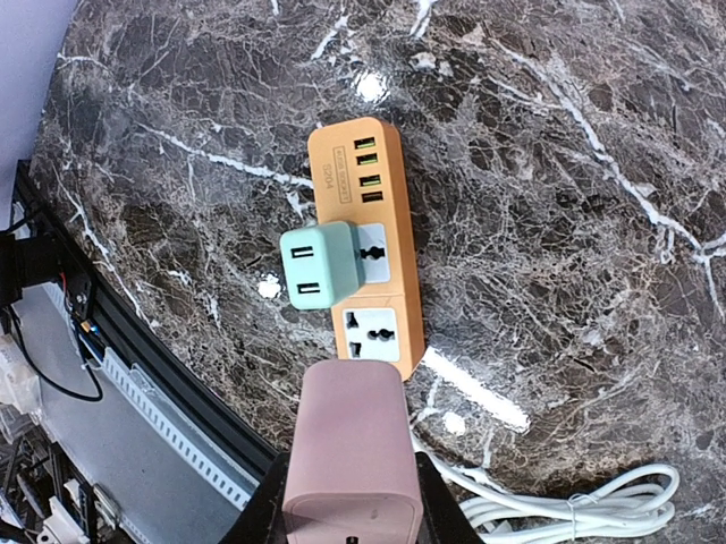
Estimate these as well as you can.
**Question:** The point at 98,436 is how far from the camera, in cm? Answer in a sentence.
**Answer:** From the lens, the point at 98,436 is about 48.1 centimeters away.

**Question:** So how far is the point at 644,382 from the point at 659,162, in cm? Answer in a sentence.
**Answer:** Measured in 3D, the distance from the point at 644,382 to the point at 659,162 is 13.9 centimeters.

**Question:** Depth of the point at 388,295 from the viewer, in cm? Answer in a sentence.
**Answer:** Relative to the camera, the point at 388,295 sits at a depth of 22.4 centimeters.

**Question:** Depth of the point at 659,162 from the viewer, in cm? Answer in a sentence.
**Answer:** Relative to the camera, the point at 659,162 sits at a depth of 17.3 centimeters.

**Question:** What's the straight distance from the point at 673,278 over to the point at 657,321, in cm? Answer in a sentence.
**Answer:** A straight line from the point at 673,278 to the point at 657,321 would be 2.9 centimeters long.

**Question:** Please tell me the depth of the point at 673,278 as seen from the camera. Answer in cm. Answer in a sentence.
**Answer:** The range from the camera to the point at 673,278 is 18.1 centimeters.

**Question:** I want to know how far the point at 644,382 is from the camera. Answer in cm. Answer in a sentence.
**Answer:** From the viewpoint of this photo, the point at 644,382 is 19.8 centimeters away.

**Question:** how far away is the point at 657,321 from the camera in this shot
Answer in cm. Answer in a sentence.
**Answer:** The scene depth at the point at 657,321 is 19.0 centimeters.

